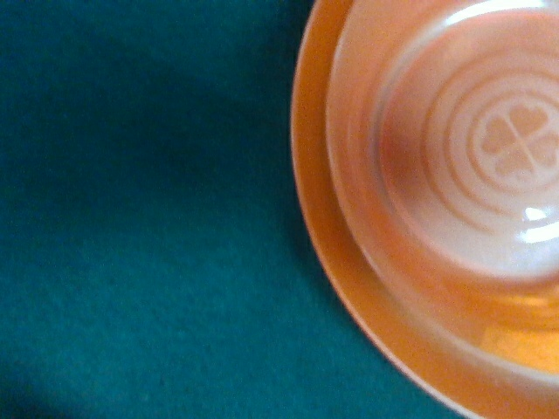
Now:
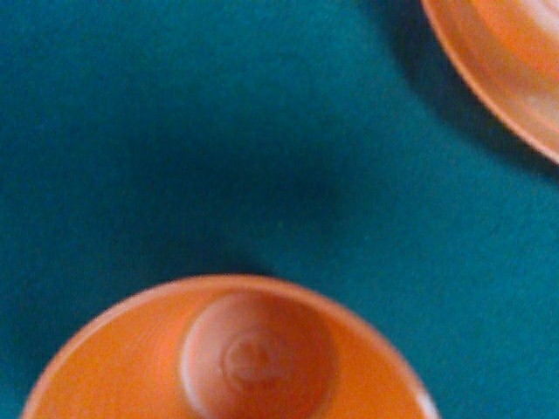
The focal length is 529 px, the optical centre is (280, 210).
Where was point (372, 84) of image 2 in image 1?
[264, 261]
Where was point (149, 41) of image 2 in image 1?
[37, 196]
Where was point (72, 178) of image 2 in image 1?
out of view
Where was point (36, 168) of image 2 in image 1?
out of view
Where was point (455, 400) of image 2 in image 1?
out of view
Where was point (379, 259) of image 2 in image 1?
out of view
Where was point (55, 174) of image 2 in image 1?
out of view
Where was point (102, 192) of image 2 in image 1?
out of view
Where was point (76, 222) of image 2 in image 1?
out of view
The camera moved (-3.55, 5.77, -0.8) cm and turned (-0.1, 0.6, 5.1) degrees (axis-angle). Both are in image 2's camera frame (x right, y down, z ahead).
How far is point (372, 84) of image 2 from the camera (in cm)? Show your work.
Same point in image 1: (264, 261)
Lens distortion: small
Corrected for the turn = (264, 261) rotated by (0.1, -0.6, -5.1) degrees = (263, 262)
Disparity in y = 262 − 84 = 178 px
Pixels from centre = 262 − 210 = 52 px
Depth = (focal length × move down − pixels from centre × move ahead) / disparity = (529 × 5.77 − 52 × (-0.8)) / 178 = (3052.33 − (-41.6)) / 178 = 3093.93 / 178 = 17.4 cm
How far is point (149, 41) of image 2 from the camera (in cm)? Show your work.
Same point in image 1: (37, 196)
Lens distortion: small
Corrected for the turn = (37, 196) rotated by (0.1, -0.6, -5.1) degrees = (30, 217)
Disparity in y = 217 − 41 = 176 px
Pixels from centre = 217 − 210 = 7 px
Depth = (focal length × move down − pixels from centre × move ahead) / disparity = (529 × 5.77 − 7 × (-0.8)) / 176 = (3052.33 − (-5.6)) / 176 = 3057.93 / 176 = 17.4 cm
